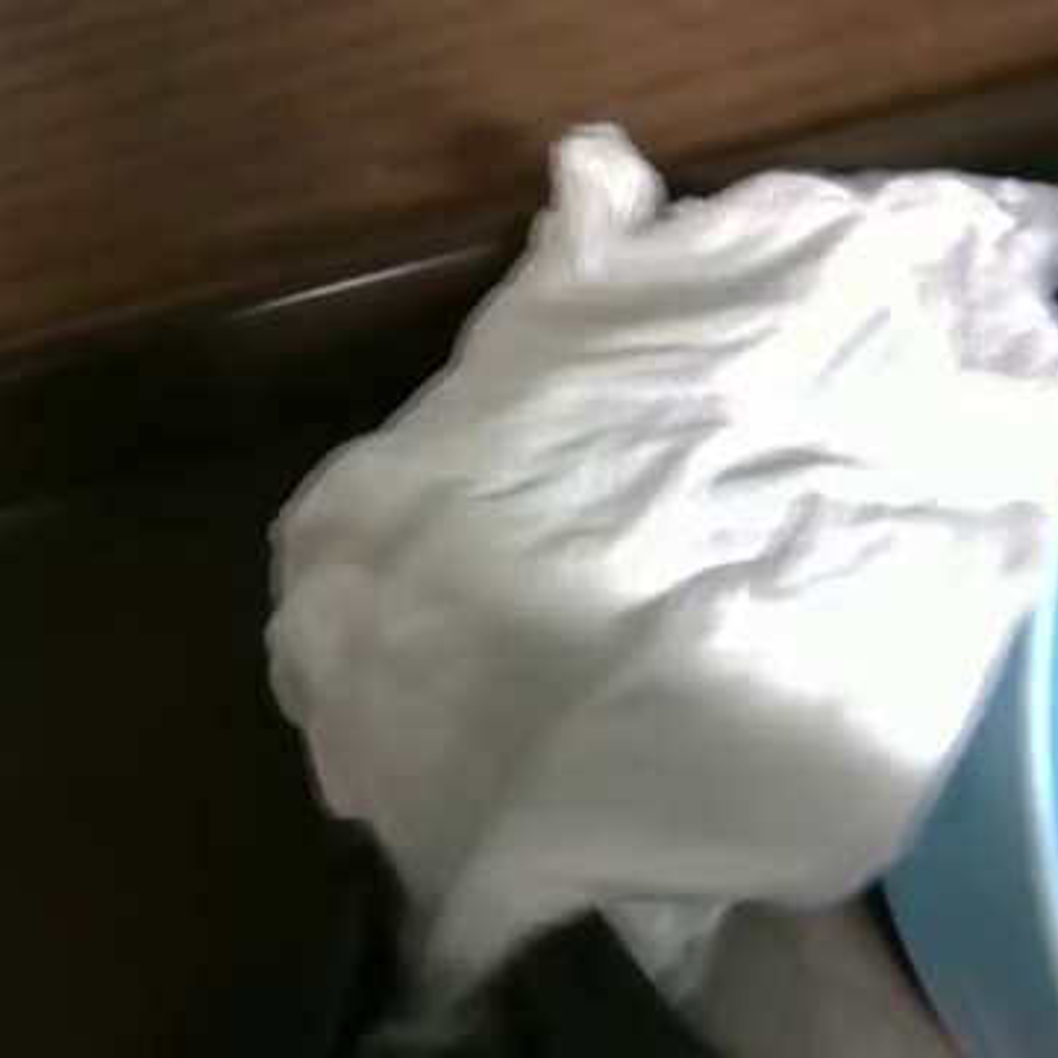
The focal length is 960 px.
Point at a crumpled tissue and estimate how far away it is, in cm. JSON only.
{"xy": [659, 589], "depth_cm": 7.4}
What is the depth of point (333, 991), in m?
0.06
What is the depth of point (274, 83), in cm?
13.1
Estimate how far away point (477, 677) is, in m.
0.08
